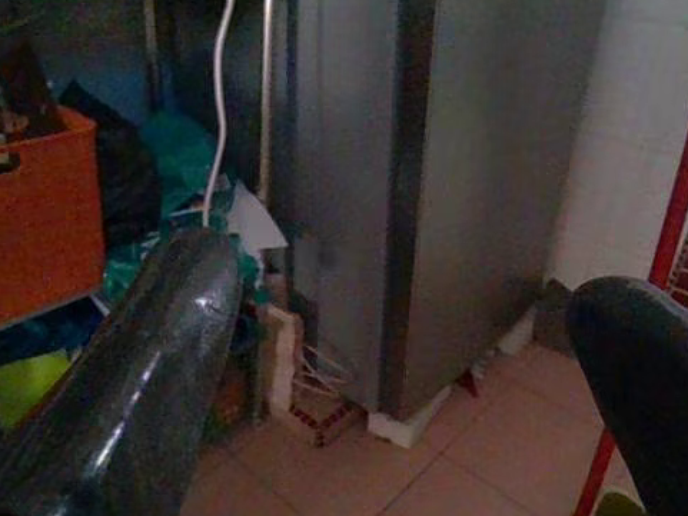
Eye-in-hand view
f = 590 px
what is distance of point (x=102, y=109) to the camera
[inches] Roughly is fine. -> 31 in
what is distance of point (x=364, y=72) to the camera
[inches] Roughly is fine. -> 32 in
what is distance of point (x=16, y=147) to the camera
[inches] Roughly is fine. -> 24 in
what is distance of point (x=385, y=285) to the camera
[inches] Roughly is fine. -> 36 in
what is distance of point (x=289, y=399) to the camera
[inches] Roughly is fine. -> 44 in
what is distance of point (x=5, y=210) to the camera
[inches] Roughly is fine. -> 25 in
